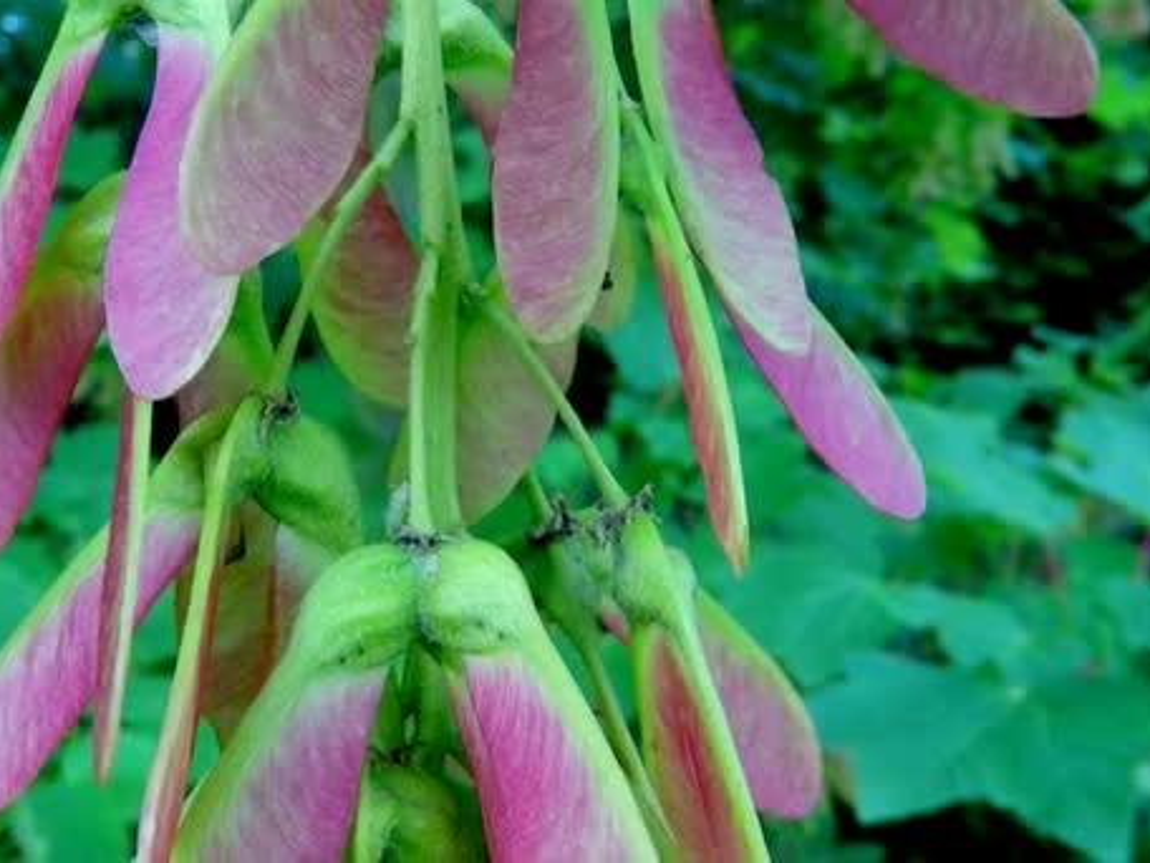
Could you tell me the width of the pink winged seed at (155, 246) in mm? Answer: 9 mm
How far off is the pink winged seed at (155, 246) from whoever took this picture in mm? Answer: 209 mm
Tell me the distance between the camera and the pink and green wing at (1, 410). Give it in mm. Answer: 239 mm
